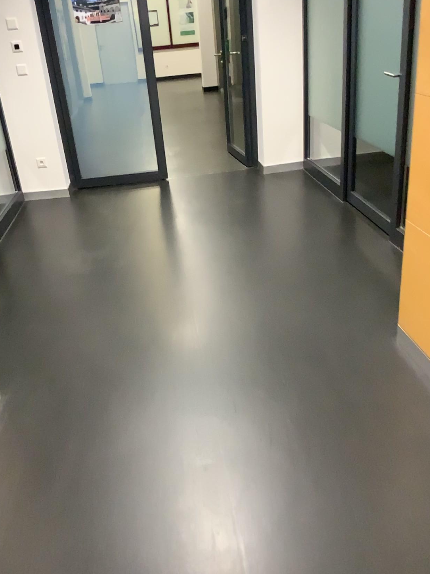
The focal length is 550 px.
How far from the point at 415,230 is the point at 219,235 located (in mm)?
1894

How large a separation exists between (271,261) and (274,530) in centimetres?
200

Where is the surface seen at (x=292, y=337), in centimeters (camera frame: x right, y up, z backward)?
(37, -24, -264)

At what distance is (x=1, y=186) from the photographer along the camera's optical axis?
497 cm

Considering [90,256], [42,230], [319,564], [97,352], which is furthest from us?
[42,230]

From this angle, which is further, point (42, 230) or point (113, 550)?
point (42, 230)

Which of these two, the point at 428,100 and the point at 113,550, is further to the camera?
the point at 428,100

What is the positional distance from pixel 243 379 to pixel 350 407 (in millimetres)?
466

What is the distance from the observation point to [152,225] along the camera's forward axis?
14.0ft

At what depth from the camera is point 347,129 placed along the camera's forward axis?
4.19 metres

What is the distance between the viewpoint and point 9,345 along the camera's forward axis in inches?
110

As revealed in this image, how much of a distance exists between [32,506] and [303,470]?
0.91 meters

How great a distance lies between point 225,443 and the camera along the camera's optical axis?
201 centimetres

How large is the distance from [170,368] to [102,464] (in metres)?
0.61

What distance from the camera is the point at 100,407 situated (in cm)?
227

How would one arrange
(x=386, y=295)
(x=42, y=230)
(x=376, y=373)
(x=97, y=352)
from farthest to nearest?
(x=42, y=230)
(x=386, y=295)
(x=97, y=352)
(x=376, y=373)

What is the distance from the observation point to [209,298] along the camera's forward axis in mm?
3068

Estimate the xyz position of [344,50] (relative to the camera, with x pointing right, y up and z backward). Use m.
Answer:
(0.93, 1.70, -3.96)

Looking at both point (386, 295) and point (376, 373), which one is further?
point (386, 295)

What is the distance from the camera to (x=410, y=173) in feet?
7.15

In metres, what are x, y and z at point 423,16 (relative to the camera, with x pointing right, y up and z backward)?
(0.72, 0.94, -1.91)

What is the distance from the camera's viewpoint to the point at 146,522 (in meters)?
1.73

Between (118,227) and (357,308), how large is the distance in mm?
2162
